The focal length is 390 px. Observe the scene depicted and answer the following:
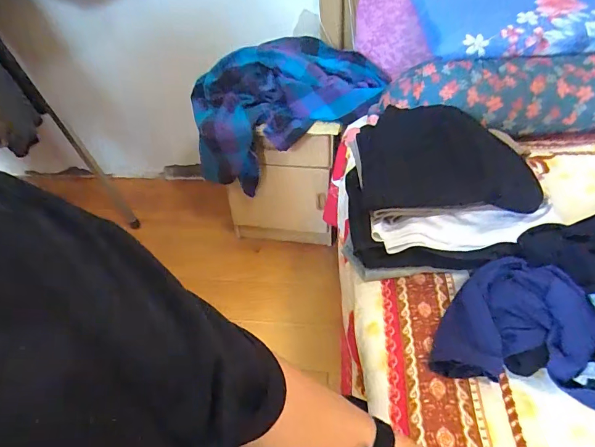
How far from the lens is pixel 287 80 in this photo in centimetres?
107.5

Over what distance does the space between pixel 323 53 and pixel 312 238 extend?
61.2cm

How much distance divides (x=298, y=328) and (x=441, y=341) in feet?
2.46

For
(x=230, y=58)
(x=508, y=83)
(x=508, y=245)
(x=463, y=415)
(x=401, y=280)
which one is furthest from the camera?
(x=230, y=58)

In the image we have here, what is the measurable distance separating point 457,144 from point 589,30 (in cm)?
40.3

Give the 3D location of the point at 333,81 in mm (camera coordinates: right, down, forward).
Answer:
(100, -390, 1082)

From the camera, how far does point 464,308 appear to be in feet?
1.97

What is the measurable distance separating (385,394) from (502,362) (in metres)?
0.17

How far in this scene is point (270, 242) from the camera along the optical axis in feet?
4.68

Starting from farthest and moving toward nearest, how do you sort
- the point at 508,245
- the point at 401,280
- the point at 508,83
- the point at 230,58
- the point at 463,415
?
the point at 230,58, the point at 508,83, the point at 401,280, the point at 508,245, the point at 463,415

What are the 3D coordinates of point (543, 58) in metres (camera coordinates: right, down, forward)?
(0.561, -0.375, 0.909)

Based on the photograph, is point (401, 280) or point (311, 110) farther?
point (311, 110)

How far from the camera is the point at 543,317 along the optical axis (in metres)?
0.55

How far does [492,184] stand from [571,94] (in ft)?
0.95

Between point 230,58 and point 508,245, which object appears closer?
point 508,245

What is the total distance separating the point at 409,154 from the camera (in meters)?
0.89

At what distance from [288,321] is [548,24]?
1052 millimetres

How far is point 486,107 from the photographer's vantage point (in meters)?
0.89

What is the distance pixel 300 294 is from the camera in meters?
1.32

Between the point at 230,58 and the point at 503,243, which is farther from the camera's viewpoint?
the point at 230,58

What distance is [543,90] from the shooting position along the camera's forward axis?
0.87m

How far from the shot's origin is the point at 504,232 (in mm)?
628

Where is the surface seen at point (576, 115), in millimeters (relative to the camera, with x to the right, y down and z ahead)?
(628, -242, 898)
